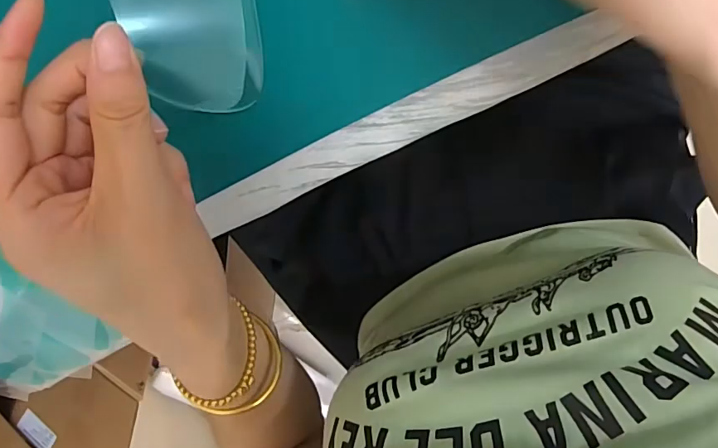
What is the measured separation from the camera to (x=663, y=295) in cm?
17.8

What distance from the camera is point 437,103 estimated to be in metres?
0.215

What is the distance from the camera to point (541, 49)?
20.2cm

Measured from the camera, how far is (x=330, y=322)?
16.12 inches

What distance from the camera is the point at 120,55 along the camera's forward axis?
13.8cm

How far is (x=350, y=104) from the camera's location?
216 millimetres

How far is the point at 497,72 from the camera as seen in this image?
0.208 meters

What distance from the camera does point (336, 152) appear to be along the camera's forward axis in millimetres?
228

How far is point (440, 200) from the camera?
0.325 meters
